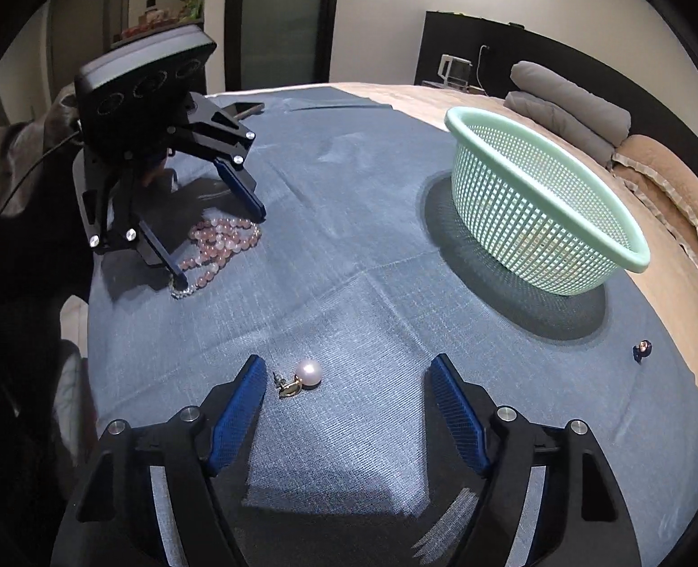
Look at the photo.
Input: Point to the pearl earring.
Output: 303,376
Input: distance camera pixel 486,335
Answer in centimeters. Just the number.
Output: 14.5
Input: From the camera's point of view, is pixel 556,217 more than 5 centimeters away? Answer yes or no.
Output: Yes
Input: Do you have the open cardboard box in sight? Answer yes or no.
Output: No
